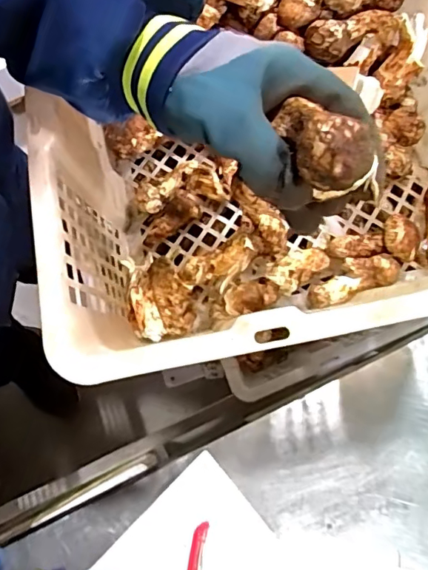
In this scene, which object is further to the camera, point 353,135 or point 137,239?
point 137,239

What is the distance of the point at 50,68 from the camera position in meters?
0.235

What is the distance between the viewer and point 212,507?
0.444m

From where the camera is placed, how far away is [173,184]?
42.9 centimetres

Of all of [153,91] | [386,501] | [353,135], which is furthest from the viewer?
[386,501]

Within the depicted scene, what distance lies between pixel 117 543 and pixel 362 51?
467 millimetres

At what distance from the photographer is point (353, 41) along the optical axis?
413mm

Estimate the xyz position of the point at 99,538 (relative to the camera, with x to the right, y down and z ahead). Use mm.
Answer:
(-91, 189, 439)

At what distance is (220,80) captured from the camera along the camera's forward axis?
0.228 m

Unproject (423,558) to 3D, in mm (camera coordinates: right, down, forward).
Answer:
(160, 198, 434)

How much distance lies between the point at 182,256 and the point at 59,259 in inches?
6.50

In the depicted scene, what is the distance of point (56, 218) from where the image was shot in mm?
281

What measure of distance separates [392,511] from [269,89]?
0.360 metres

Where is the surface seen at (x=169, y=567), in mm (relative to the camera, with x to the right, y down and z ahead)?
(-35, 207, 437)

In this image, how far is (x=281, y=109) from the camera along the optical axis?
23.8 centimetres

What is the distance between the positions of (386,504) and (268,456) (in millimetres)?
98

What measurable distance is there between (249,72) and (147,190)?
208mm

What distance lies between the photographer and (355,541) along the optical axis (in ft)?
1.433

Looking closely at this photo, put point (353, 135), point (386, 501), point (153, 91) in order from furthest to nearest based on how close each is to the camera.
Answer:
point (386, 501), point (153, 91), point (353, 135)

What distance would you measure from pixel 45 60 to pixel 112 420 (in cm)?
101.7

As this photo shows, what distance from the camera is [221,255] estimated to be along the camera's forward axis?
1.347 feet

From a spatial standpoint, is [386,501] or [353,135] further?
[386,501]

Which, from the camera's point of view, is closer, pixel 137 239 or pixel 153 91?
pixel 153 91
